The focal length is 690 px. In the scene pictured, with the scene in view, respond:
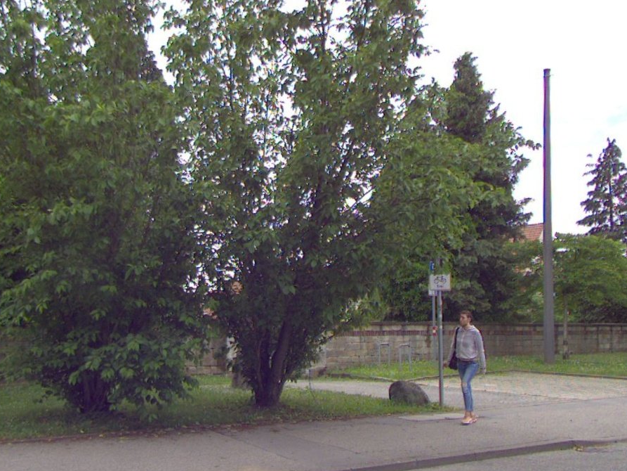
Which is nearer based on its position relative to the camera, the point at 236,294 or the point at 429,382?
the point at 236,294

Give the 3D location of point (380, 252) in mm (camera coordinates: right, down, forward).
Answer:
(892, 241, 9740)

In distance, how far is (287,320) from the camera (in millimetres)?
10983

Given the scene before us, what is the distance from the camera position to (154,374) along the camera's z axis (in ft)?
31.0

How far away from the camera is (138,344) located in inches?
350

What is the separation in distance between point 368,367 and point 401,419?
965cm

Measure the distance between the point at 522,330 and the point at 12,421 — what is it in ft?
76.3

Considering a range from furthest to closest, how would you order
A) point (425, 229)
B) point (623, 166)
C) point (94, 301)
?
point (623, 166) > point (425, 229) > point (94, 301)

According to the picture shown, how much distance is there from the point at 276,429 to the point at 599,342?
26.7 m

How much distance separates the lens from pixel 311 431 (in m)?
9.39

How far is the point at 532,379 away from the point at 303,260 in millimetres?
11169

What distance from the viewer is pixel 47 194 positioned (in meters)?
8.99

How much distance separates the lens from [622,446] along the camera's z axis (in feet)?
30.8

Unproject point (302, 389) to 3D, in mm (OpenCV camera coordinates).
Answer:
(-221, 2998, 13952)

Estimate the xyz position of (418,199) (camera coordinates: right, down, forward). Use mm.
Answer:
(1494, -485, 10451)

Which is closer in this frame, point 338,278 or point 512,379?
point 338,278

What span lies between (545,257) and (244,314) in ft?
51.0

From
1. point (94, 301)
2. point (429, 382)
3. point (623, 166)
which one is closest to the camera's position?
point (94, 301)

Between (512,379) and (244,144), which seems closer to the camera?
(244,144)

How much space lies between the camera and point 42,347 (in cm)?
901

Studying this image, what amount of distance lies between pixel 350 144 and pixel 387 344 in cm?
1503

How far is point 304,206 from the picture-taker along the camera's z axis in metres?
11.3

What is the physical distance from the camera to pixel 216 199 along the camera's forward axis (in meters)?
10.8
